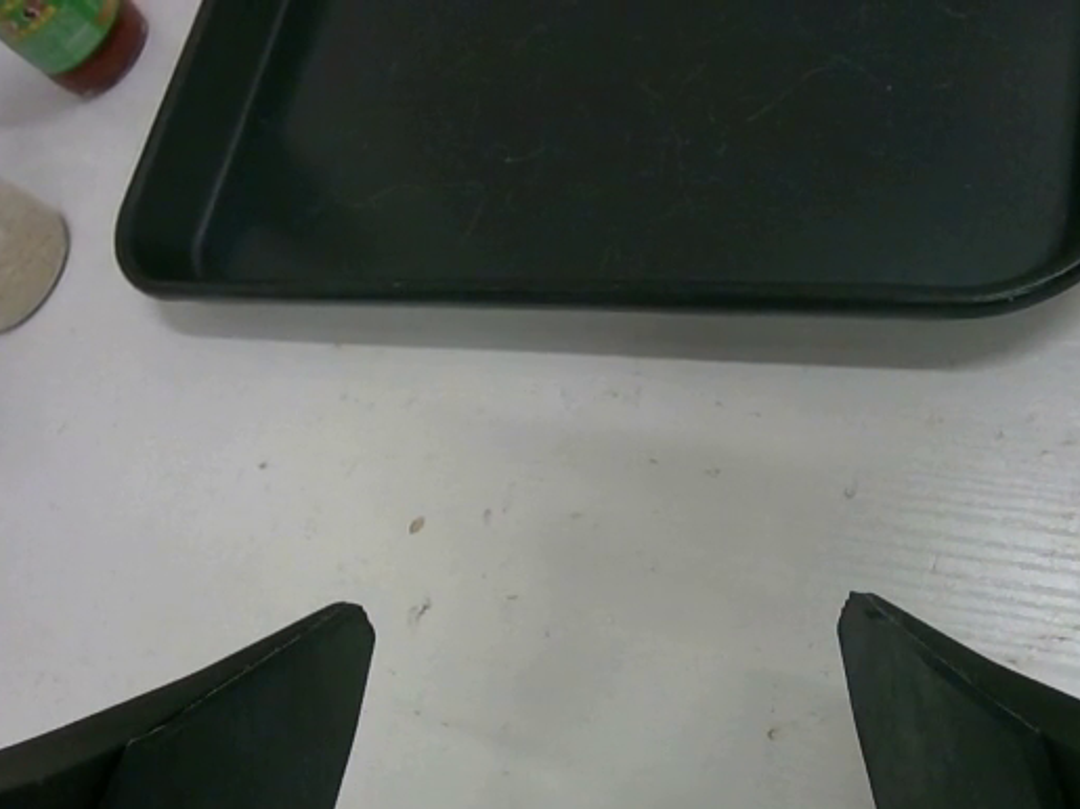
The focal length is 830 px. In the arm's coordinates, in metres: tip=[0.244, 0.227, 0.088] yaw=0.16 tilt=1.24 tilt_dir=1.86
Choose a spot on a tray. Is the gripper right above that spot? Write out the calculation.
Tray: at (875, 156)
Where the gripper would land: (710, 672)
Offset right in the image ~ 0.056 m
Offset up in the image ~ 0.141 m
Image right, in the arm's axes = (cos(yaw), sin(yaw)) = (cos(0.16), sin(0.16)) = (0.987, 0.159)
Image up, in the arm's axes = (-sin(yaw), cos(yaw)) = (-0.159, 0.987)
Move = offset right * image right + offset up * image up = 0.056 * (0.987, 0.159) + 0.141 * (-0.159, 0.987) = (0.033, 0.148) m
Target = tip + move = (0.244, 0.227) + (0.033, 0.148) = (0.277, 0.375) m
Distance to move = sqrt(0.033**2 + 0.148**2) = 0.152 m
Lined up (within 0.02 m)? 0.152 >= 0.02, so no
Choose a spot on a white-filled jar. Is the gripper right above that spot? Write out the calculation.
White-filled jar: at (9, 235)
Where the gripper would land: (710, 672)
Offset right in the image ~ -0.282 m
Offset up in the image ~ 0.192 m
Image right, in the arm's axes = (cos(yaw), sin(yaw)) = (cos(0.16), sin(0.16)) = (0.987, 0.159)
Image up, in the arm's axes = (-sin(yaw), cos(yaw)) = (-0.159, 0.987)
Move = offset right * image right + offset up * image up = -0.282 * (0.987, 0.159) + 0.192 * (-0.159, 0.987) = (-0.309, 0.145) m
Target = tip + move = (0.244, 0.227) + (-0.309, 0.145) = (-0.065, 0.372) m
Distance to move = sqrt((-0.309)**2 + 0.145**2) = 0.341 m
Lined up (within 0.02 m)? 0.341 >= 0.02, so no
